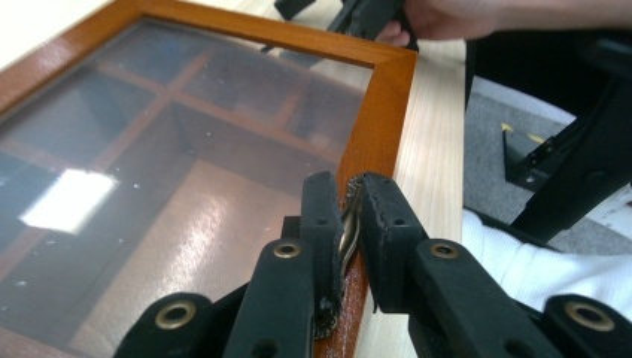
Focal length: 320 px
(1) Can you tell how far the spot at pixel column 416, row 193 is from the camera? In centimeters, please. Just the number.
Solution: 25.6
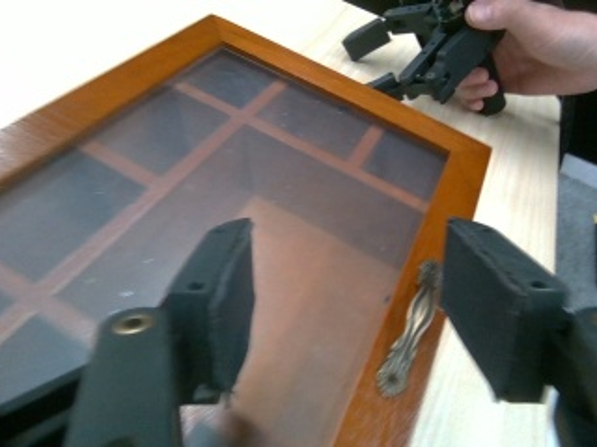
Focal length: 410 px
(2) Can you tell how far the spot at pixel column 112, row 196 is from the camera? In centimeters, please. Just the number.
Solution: 17.5
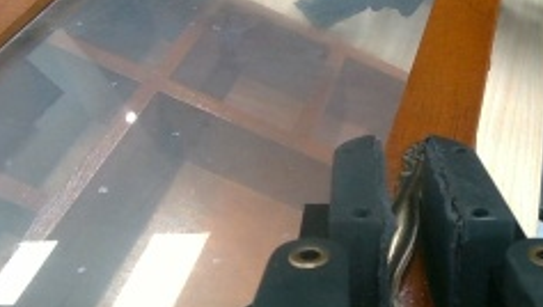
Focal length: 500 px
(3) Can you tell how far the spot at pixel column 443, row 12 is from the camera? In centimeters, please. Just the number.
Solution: 18.2
